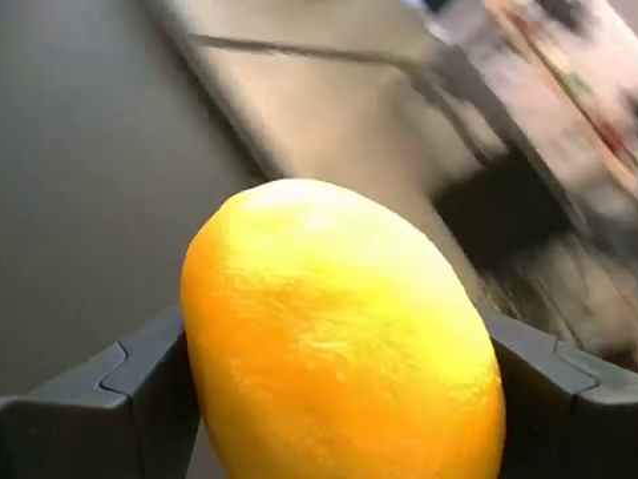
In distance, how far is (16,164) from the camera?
0.236m

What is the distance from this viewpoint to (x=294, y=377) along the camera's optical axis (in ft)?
0.209

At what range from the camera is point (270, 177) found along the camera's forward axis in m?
0.369

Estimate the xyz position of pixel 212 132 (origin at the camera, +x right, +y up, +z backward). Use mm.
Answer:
(-91, 90, -360)

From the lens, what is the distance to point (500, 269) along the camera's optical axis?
8.300 feet

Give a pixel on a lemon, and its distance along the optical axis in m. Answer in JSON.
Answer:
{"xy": [342, 338], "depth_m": 0.066}

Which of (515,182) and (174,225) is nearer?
(174,225)

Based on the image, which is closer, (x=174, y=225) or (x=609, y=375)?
(x=609, y=375)

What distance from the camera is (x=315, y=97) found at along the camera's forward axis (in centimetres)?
232.7

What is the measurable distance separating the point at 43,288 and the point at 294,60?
2.363 metres

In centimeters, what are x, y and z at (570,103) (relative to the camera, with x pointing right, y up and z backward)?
(138.6, 75.3, -247.0)

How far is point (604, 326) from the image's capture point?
2.928 m

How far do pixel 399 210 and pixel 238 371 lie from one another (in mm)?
2334

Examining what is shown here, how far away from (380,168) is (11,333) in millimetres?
2332

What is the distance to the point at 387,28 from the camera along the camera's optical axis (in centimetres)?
344.3

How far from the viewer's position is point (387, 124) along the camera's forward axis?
2.780 meters

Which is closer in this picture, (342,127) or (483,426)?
(483,426)

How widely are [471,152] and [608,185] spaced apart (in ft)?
2.510
